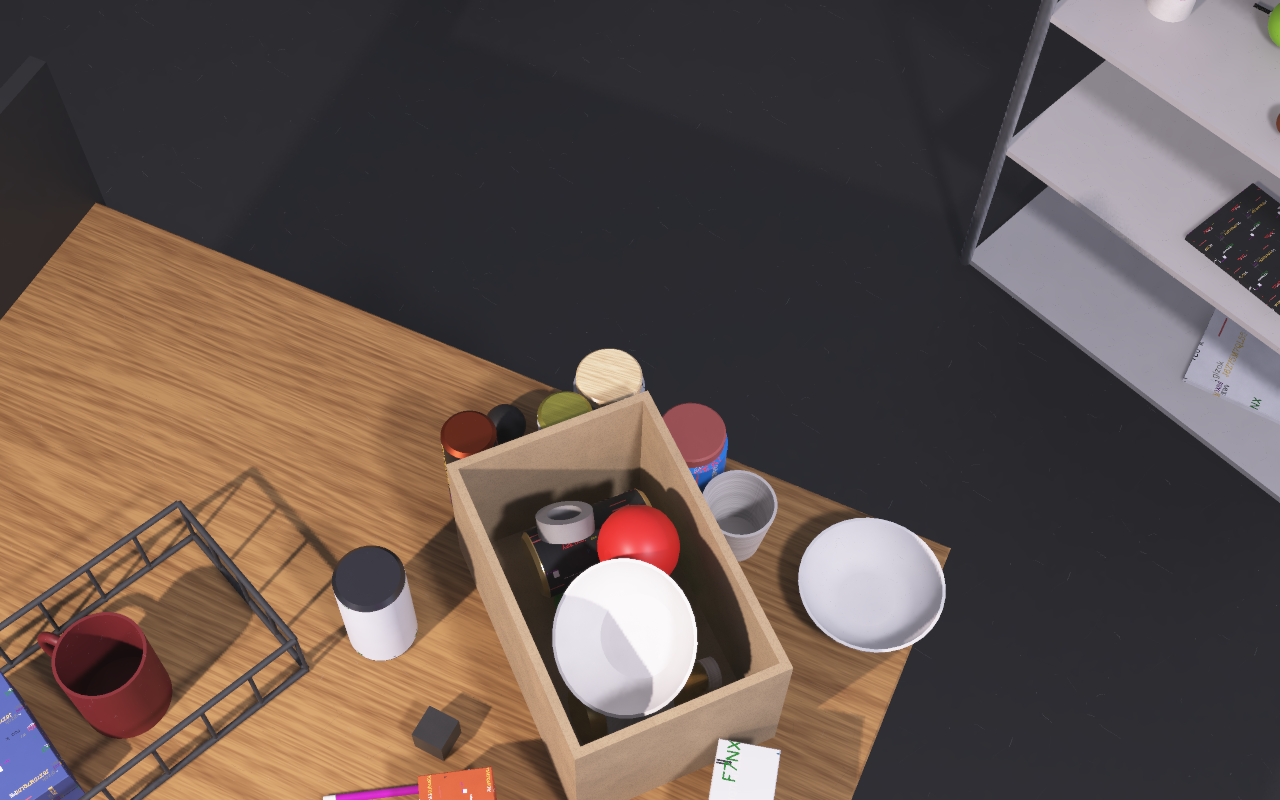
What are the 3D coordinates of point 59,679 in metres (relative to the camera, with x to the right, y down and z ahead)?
(-0.509, 0.245, 1.414)

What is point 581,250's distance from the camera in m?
2.624

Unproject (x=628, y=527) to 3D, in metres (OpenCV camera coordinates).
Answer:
(-0.010, 0.113, 1.430)

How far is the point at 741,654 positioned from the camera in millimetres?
1480

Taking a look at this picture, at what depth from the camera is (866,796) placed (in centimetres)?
216.2

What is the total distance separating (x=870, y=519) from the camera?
1583mm

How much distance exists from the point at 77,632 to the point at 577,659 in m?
0.451

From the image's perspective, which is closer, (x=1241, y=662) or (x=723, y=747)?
(x=723, y=747)

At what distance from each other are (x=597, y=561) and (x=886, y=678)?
0.990 feet

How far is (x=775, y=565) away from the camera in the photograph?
5.245 ft

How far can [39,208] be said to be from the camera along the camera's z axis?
1721 mm

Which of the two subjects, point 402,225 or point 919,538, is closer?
point 919,538

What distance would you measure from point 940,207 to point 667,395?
1.941 ft

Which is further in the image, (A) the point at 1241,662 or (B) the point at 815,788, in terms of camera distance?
(A) the point at 1241,662

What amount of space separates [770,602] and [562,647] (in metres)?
0.245

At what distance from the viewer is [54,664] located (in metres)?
1.421

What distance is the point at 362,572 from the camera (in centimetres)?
145.1

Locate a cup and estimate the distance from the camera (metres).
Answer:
(741, 509), 1.610 metres
